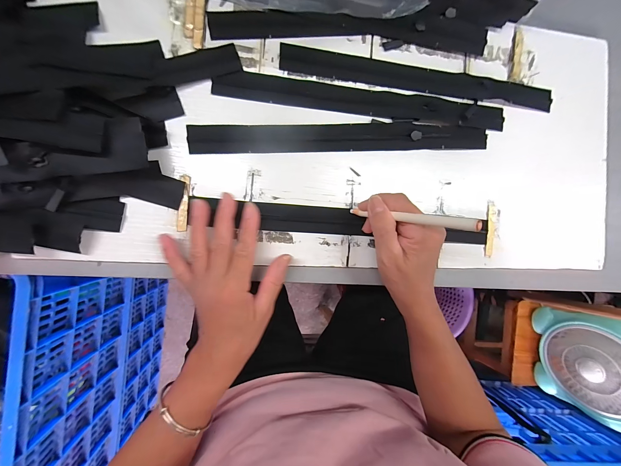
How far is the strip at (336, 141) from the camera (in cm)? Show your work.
Opposite edges: (188, 141), (486, 137)
Physical span: about 34.5 cm
Apparent span = sqrt((486 - 188)^2 + (141 - 137)^2) = 298 px
Focal length: about 270 px
Distance from the camera = focal length * physical span / apparent span = 270 * 34.5 / 298 = 31.3 cm
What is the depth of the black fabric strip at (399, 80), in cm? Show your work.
Opposite edges: (279, 56), (551, 102)
Physical span: about 33.4 cm
Apparent span = sqrt((551 - 279)^2 + (102 - 56)^2) = 276 px
Distance from the camera = focal length * physical span / apparent span = 270 * 33.4 / 276 = 32.7 cm
